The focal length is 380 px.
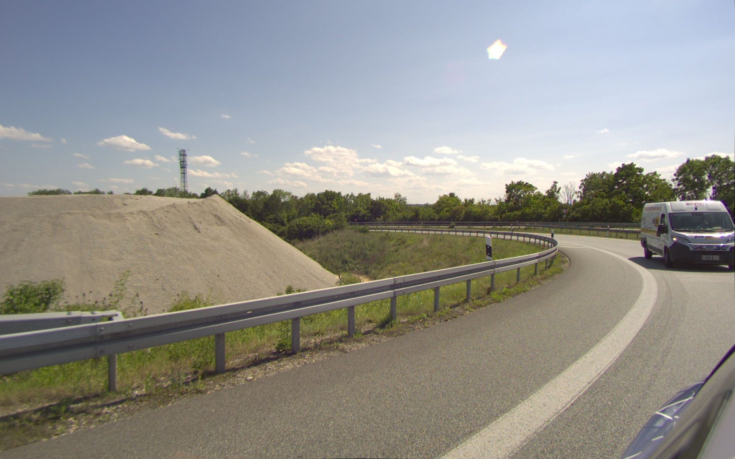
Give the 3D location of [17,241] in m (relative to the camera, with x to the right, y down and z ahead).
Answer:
(-23.14, 1.03, 25.47)

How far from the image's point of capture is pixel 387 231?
2867 inches

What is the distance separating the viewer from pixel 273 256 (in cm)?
3526

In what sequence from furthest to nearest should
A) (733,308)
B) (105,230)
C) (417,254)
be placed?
(417,254) > (105,230) > (733,308)

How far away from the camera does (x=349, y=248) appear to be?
54.1m

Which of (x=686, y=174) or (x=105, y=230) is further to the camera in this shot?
(x=686, y=174)

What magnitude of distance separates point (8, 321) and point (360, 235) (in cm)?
4367

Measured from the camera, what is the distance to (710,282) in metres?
10.1

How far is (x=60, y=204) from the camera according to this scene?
35.8 meters

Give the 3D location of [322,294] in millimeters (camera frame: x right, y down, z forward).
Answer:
(-3592, 6042, 34445)

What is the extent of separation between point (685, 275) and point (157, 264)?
28.9m

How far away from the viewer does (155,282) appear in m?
25.8

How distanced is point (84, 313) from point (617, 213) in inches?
2542

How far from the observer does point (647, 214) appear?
59.3ft

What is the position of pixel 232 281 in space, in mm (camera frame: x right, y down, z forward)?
(-9928, 4143, 28971)

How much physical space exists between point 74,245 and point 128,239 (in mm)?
3228

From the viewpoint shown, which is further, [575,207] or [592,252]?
[575,207]

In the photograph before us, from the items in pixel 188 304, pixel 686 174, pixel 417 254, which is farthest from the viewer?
pixel 686 174

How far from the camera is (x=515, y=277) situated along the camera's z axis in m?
11.6

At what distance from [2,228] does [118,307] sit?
1175 centimetres

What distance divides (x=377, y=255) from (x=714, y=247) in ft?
133

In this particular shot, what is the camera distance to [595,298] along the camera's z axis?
8141 mm

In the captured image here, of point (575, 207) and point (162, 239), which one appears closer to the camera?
point (162, 239)
